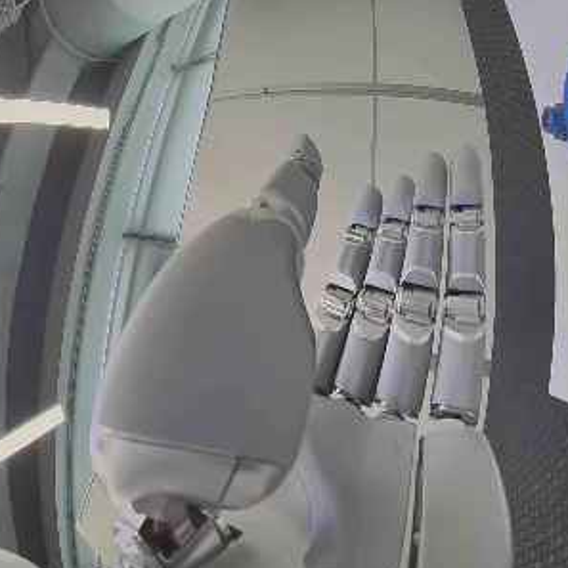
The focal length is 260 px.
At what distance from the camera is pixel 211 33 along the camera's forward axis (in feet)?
5.90

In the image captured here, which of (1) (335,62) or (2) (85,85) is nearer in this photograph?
(1) (335,62)

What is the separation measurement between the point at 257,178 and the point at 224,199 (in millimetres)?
178

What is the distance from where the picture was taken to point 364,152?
2.998 ft

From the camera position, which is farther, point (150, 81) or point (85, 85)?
point (150, 81)

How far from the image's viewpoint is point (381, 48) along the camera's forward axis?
0.89 m

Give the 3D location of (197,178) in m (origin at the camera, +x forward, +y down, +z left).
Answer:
(1.212, -0.415, 0.433)

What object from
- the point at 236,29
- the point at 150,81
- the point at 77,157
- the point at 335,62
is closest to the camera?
the point at 335,62

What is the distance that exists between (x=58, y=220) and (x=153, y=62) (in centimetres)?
133.5

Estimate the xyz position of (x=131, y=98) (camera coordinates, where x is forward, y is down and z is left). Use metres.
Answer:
(1.669, -1.175, 1.255)

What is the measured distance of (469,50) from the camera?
743 mm

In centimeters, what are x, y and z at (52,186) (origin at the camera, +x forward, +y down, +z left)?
(135.5, -50.1, 164.7)

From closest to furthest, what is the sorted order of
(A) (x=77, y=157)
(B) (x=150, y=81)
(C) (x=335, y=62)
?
(C) (x=335, y=62) → (A) (x=77, y=157) → (B) (x=150, y=81)

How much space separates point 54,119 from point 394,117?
5.564ft

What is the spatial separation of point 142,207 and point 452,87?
2.19 meters

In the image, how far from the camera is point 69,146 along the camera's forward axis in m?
1.40

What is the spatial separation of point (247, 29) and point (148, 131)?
122.3 cm

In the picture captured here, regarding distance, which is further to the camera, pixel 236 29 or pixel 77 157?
pixel 77 157

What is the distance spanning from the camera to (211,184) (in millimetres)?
1178

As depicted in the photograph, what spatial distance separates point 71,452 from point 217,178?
2.14m

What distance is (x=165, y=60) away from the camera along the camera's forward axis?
183.4cm

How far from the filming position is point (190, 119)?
1.81 meters

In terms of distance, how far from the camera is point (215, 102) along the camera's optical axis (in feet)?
3.97
